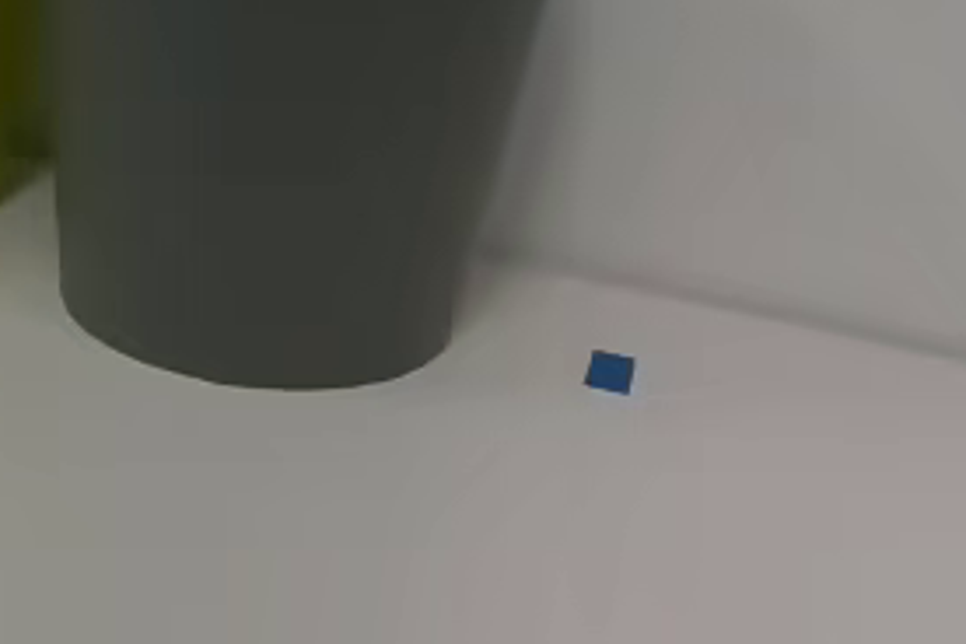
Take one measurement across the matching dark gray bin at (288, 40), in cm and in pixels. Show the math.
Actual size ~ 16.0 cm
Edge pixels: (51, 5), (510, 104)
Size in pixels = sqrt((510 - 51)**2 + (104 - 5)**2) = 470 px
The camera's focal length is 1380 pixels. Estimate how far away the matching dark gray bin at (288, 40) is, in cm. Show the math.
Distance from the camera = focal length * actual size / size in pixels = 1380 * 16.0 / 470 = 47.0 cm
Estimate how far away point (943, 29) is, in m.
0.62
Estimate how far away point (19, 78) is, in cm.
59.5
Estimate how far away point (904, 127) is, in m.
0.65
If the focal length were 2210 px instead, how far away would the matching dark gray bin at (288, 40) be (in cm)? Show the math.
Distance from the camera = focal length * actual size / size in pixels = 2210 * 16.0 / 470 = 75.2 cm
